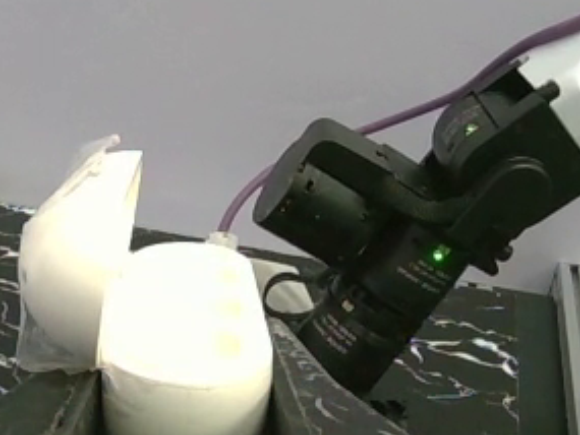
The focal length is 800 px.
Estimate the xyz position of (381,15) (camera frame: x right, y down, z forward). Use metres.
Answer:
(0.085, -0.194, 0.779)

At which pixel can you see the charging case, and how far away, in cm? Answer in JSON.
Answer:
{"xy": [188, 362], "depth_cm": 10.4}

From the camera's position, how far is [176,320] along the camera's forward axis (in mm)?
110

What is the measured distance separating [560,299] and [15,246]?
0.54 metres

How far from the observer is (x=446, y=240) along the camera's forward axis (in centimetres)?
43.9

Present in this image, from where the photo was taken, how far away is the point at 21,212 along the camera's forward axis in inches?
33.94

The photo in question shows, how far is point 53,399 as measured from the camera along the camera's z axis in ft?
0.32

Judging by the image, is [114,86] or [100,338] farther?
[114,86]

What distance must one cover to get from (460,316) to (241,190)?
28.0cm

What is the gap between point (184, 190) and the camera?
0.90 metres

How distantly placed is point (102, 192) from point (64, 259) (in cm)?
1.8

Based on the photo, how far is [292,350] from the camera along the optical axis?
0.13 metres

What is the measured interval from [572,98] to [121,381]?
0.35 metres

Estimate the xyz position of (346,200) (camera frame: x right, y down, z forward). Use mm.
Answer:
(30, -9, 437)

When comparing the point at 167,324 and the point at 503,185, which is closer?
the point at 167,324

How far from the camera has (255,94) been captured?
0.84m

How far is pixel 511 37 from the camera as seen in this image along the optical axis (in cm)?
76.7

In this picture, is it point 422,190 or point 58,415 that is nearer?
point 58,415
